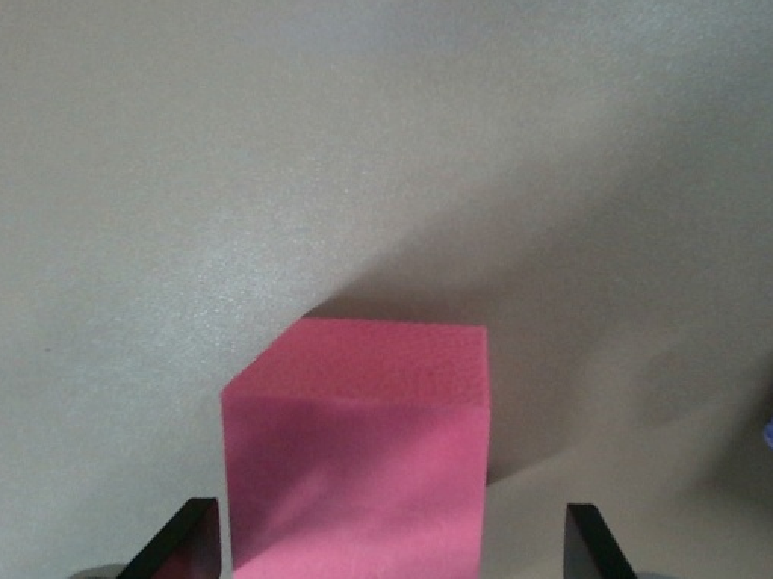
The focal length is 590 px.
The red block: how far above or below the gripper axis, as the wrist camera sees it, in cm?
up by 3.0
